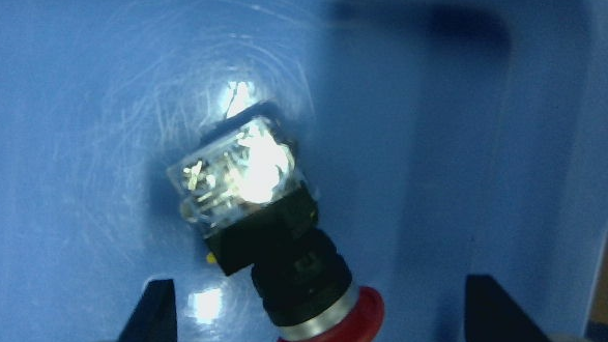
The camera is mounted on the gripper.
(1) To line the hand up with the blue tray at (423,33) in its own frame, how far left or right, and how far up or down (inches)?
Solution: The gripper should go 1.4 inches right and 3.3 inches up.
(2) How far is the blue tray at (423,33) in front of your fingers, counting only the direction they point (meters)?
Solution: Still 0.006 meters.
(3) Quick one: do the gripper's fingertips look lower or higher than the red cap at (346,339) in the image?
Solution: The gripper's fingertips are higher in the image.
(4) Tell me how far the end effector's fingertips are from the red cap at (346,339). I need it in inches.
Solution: I estimate 0.8 inches.
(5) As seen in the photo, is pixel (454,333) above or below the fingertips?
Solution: Pixel (454,333) appears below the fingertips in the photo.
